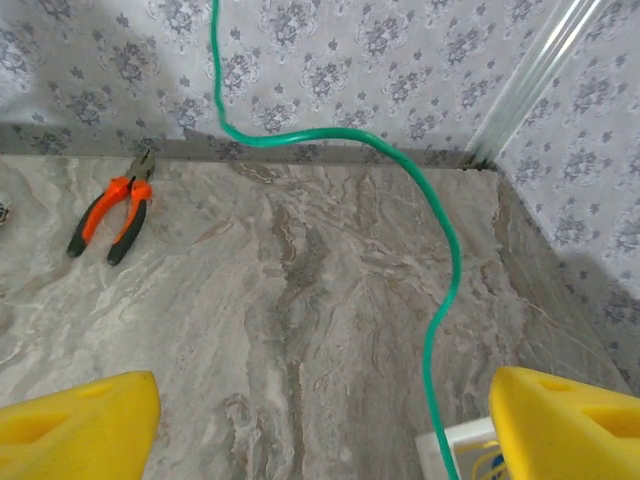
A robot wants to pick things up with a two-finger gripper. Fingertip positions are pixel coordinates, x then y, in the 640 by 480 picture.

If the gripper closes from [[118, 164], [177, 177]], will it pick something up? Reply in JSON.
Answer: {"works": false, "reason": "off_balance"}

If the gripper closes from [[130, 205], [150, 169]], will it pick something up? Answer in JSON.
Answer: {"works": false, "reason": "too_narrow"}

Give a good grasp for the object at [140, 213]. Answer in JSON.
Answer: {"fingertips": [[95, 196], [159, 211]]}

